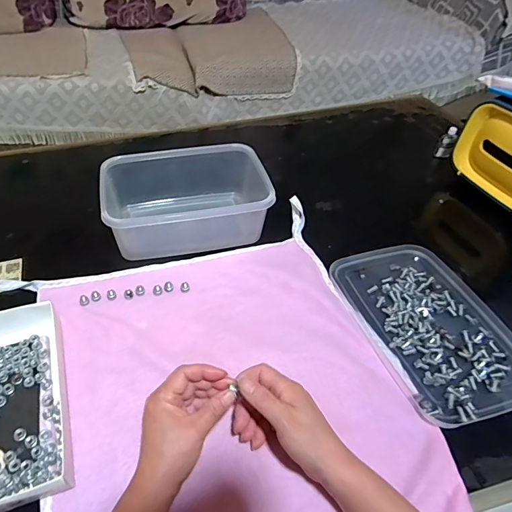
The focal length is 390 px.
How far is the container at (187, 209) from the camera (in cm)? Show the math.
Edge pixels: (100, 211), (275, 190)
True span ≈ 27.2 cm
Span in pixels = √((275 - 100)² + (211 - 190)²) = 176 px
Depth = focal length · true span / span in pixels = 390 · 27.2 / 176 = 60.3 cm
